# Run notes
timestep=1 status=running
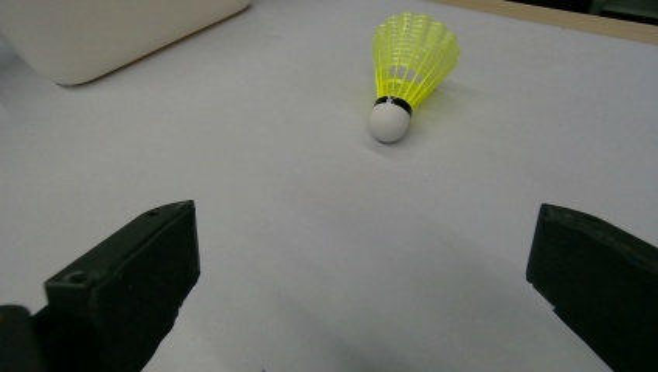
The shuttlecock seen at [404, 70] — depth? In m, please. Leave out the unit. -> 0.221
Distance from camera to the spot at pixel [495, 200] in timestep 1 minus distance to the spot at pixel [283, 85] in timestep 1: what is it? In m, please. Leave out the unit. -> -0.102
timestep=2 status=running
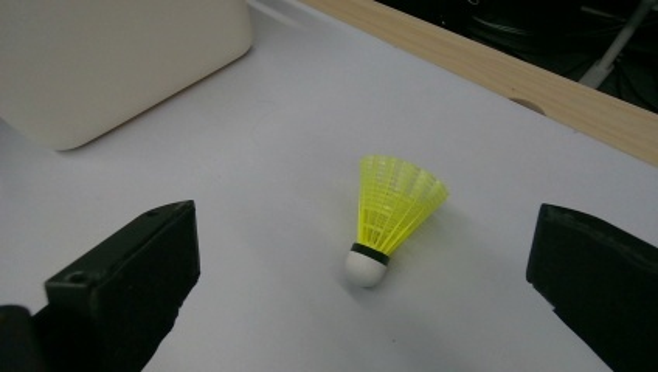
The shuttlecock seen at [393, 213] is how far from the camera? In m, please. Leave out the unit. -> 0.213
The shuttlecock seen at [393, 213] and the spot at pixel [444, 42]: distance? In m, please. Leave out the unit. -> 0.298
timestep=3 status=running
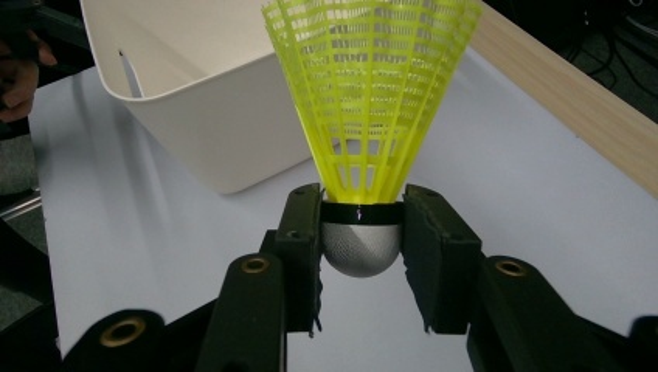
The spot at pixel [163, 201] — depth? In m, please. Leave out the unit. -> 0.335
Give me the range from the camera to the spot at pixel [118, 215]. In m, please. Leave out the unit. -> 0.333
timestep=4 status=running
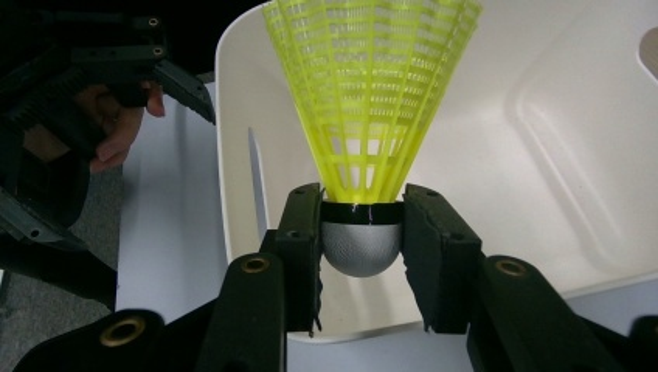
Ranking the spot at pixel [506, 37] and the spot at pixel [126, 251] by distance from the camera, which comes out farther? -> spot at pixel [126, 251]
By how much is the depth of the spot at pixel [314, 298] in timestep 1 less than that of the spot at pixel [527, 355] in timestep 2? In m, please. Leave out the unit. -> 0.034
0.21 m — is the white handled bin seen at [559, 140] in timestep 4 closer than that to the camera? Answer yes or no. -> no
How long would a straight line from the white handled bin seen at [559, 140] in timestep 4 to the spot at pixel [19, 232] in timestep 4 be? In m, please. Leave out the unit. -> 0.361
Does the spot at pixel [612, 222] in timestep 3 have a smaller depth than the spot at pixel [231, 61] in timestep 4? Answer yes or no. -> no
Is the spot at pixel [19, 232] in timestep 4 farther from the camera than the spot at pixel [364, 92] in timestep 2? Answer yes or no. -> no
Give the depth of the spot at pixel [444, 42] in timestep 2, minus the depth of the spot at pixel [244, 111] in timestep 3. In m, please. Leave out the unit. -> 0.175
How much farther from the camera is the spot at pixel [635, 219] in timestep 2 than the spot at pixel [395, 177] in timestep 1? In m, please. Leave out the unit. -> 0.037
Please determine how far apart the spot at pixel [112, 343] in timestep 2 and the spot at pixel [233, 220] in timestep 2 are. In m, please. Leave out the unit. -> 0.203
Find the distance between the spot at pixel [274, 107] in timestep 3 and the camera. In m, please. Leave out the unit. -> 0.250
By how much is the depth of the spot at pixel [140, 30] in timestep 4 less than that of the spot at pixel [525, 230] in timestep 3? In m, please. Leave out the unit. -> 0.092
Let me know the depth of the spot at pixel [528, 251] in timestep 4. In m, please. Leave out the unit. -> 0.251
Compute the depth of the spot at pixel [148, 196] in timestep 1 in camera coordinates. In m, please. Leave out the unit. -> 0.214
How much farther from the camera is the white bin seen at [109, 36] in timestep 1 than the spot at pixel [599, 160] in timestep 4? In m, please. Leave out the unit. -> 0.054
